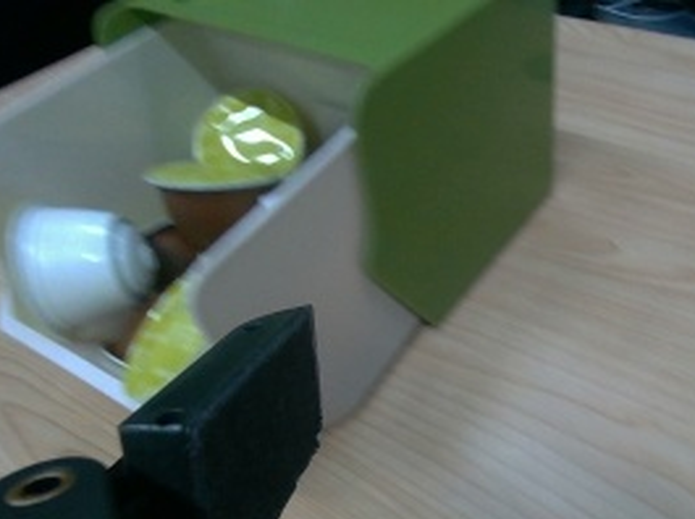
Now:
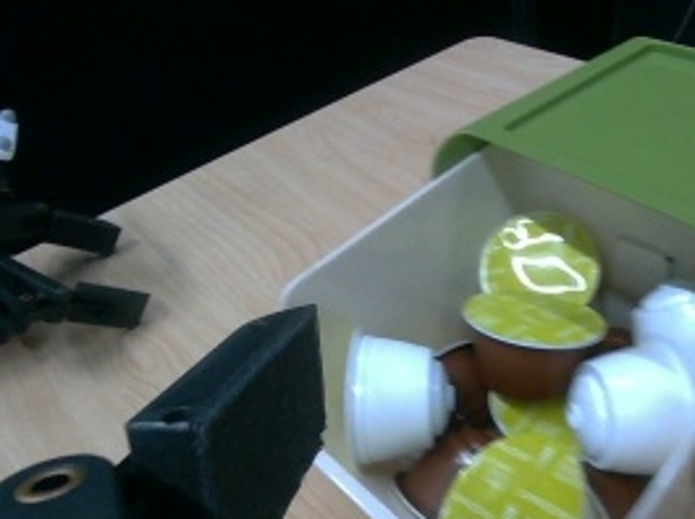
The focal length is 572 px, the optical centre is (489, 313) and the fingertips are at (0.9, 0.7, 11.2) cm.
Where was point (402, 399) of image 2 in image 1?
[80, 256]
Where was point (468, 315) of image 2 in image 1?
[147, 176]
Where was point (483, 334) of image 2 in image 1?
[163, 187]
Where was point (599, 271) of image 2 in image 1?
[303, 138]
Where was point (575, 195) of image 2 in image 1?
[269, 67]
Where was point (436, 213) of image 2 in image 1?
[119, 96]
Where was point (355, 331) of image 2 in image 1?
[25, 203]
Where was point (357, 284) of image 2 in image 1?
[32, 163]
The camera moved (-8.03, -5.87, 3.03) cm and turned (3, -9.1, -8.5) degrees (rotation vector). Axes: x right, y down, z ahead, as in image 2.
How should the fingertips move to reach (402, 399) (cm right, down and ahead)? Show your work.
In image 1: (80, 256)
Lens distortion: small
Corrected for the turn = (80, 256) rotated by (-3, 9.1, 8.5) degrees = (215, 242)
Disparity in x = 215 - 402 = -187 px
Pixels from centre = 215 - 489 = -274 px
Depth = (focal length × move right - pixels from centre × move ahead) / disparity = (572 × (-8.03) - (-274) × 3.03) / (-187) = (-4593.16 - (-830.22)) / (-187) = -3762.94 / (-187) = 20.1 cm
Right of the camera = (x - centre x) × depth / focal length = (402 - 489) × 20.1 / 572 = -3.1 cm
Down from the camera = (y - centre y) × depth / focal length = (399 - 313) × 20.1 / 572 = 3.0 cm
Offset = (right, down, depth) - fingertips = (-3.1, 3.0, 20.1) - (0.9, 0.7, 11.2) = (-4.0, 2.3, 8.9) cm
Between the fingers? no
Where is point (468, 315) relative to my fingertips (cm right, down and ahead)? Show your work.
In image 1: (147, 176)
Lens distortion: small
Corrected for the turn = (147, 176) rotated by (-3, 9.1, 8.5) degrees = (283, 178)
Disparity in x = 283 - 468 = -185 px
Pixels from centre = 283 - 489 = -206 px
Depth = (focal length × move right - pixels from centre × move ahead) / disparity = (572 × (-8.03) - (-206) × 3.03) / (-185) = (-4593.16 - (-624.18)) / (-185) = -3968.98 / (-185) = 21.5 cm
Right of the camera = (x - centre x) × depth / focal length = (468 - 489) × 21.5 / 572 = -0.8 cm
Down from the camera = (y - centre y) × depth / focal length = (315 - 313) × 21.5 / 572 = 0.1 cm
Offset = (right, down, depth) - fingertips = (-0.8, 0.1, 21.5) - (0.9, 0.7, 11.2) = (-1.7, -0.6, 10.3) cm
Between the fingers? no
